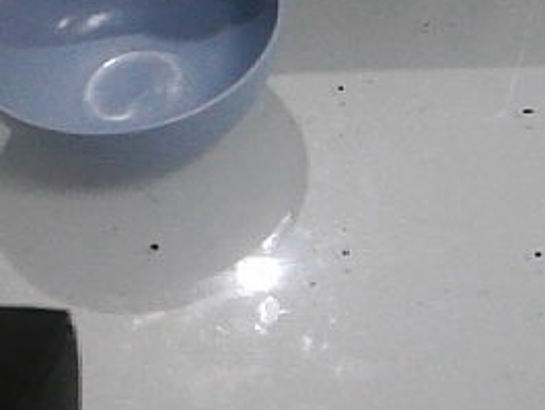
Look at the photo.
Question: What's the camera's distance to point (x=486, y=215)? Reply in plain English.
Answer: It's roughly 41.8 cm from the lens.

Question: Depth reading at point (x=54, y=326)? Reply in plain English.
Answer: Point (x=54, y=326) sits about 10.8 cm away.

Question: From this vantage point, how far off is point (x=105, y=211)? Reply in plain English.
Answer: About 43.5 cm.

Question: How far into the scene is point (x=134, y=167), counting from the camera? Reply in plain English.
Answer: 41.4 cm.

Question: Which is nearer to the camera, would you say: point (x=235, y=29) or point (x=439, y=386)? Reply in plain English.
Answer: Point (x=439, y=386) is closer to the camera.

